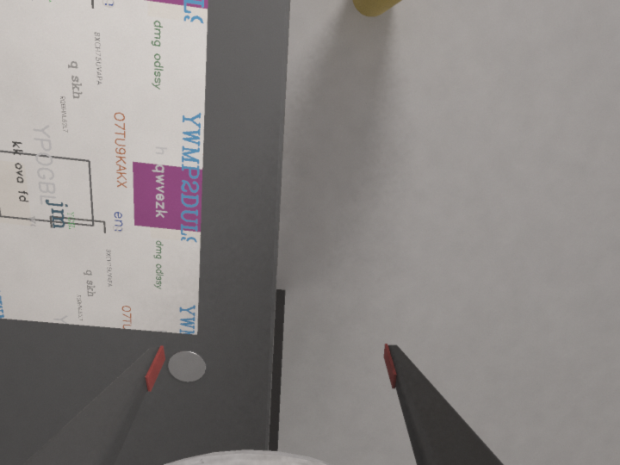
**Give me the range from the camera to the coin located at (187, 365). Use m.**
0.276

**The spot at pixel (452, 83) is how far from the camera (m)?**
0.981

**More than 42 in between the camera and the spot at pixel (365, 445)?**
yes

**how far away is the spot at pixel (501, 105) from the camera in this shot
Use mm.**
1002

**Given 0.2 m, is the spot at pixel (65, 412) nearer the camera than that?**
no

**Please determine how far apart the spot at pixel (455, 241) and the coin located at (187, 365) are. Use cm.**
97.1

